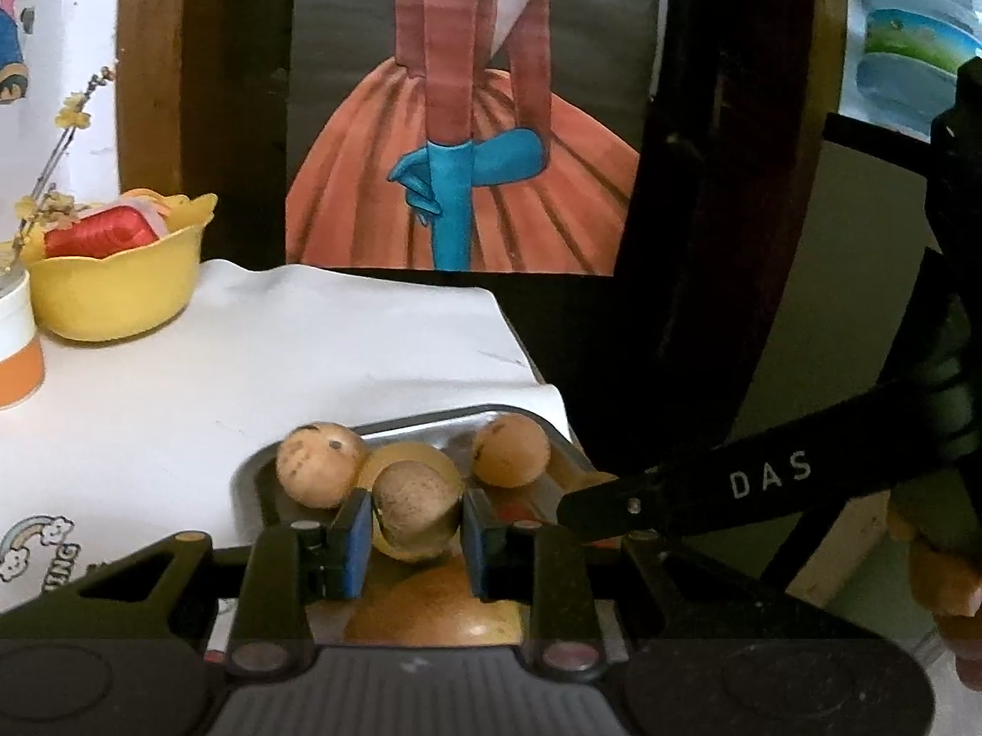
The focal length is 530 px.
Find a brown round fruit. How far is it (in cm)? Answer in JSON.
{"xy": [317, 457], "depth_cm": 27.2}
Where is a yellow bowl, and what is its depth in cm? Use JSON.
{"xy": [87, 300], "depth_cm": 37.2}
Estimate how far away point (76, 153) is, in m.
0.485
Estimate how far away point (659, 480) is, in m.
0.128
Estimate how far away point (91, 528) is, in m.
0.254
